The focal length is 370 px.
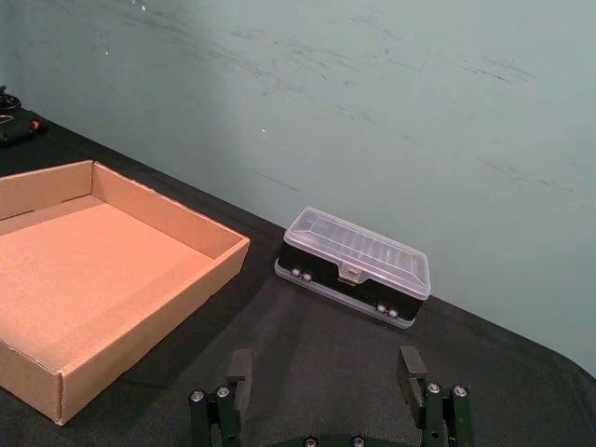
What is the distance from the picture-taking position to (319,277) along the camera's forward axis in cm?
37.4

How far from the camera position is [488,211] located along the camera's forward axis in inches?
25.55

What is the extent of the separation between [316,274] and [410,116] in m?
0.399

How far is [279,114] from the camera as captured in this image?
71.8 cm

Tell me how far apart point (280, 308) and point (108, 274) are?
0.501ft

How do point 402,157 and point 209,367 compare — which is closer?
point 209,367

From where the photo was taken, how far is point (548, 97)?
1.848 feet

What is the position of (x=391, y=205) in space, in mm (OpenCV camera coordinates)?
(181, -37, 705)

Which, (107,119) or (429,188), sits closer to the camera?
(429,188)

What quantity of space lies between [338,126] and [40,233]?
512mm

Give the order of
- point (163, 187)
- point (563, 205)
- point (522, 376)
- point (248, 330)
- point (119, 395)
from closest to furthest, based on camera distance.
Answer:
point (119, 395) < point (248, 330) < point (522, 376) < point (163, 187) < point (563, 205)

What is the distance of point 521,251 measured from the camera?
652mm

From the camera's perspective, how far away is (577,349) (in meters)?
0.680

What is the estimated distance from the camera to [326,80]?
0.667 metres

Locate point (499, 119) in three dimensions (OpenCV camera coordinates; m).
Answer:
(0.331, -0.171, 0.595)

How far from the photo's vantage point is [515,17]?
544mm

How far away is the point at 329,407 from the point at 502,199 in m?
0.527

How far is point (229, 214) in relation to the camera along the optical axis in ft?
1.536

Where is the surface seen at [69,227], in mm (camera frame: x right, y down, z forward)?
(-216, 3, 344)

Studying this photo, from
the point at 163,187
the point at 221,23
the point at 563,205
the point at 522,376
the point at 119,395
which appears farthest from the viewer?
the point at 221,23

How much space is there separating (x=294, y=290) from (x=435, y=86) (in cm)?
44.6

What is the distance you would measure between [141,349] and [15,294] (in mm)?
105

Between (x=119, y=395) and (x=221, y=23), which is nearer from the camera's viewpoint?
(x=119, y=395)
